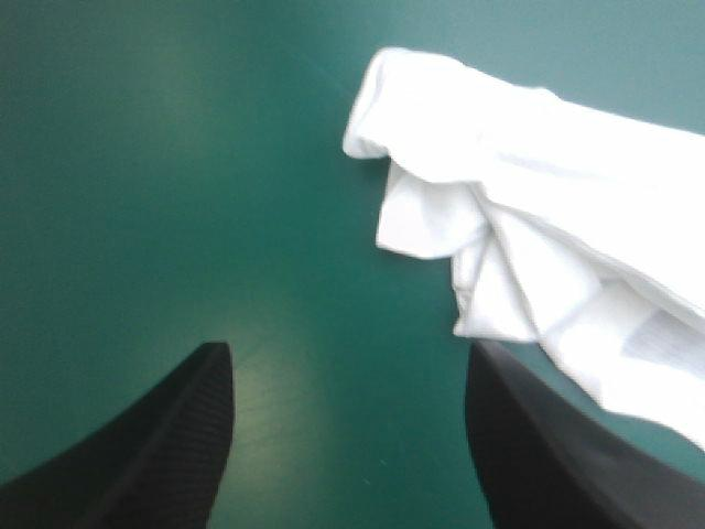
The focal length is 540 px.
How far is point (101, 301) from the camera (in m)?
0.319
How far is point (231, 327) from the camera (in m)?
0.303
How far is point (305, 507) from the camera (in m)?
0.292
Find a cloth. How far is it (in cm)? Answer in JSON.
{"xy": [564, 208], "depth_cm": 24.7}
